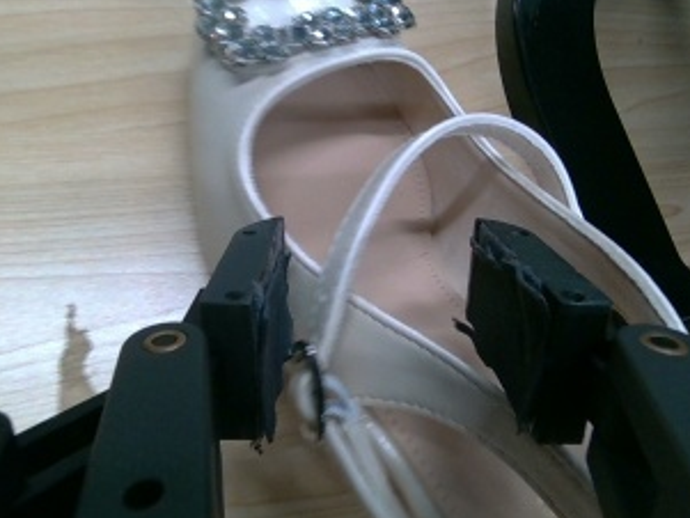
- camera depth of pixel <571, 326>: 74 mm
- less depth (pixel <170, 450> vs pixel <163, 95>): pixel <170, 450>
- additional distance pixel <654, 207> beyond pixel <402, 344>: 89 mm
- distance camera to pixel <267, 317>: 81 mm
